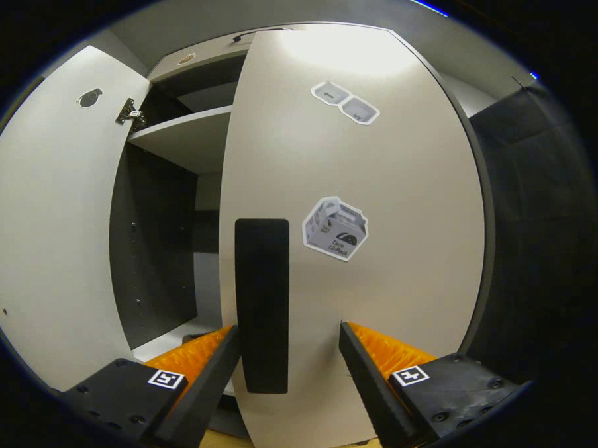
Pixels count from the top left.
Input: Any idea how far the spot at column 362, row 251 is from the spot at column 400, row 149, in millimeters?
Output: 110
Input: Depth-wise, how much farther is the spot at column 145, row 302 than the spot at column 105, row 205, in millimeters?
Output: 74
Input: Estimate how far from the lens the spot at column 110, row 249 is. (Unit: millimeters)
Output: 232
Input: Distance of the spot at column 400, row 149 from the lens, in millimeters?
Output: 165
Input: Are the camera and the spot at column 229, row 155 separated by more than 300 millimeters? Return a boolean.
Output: false
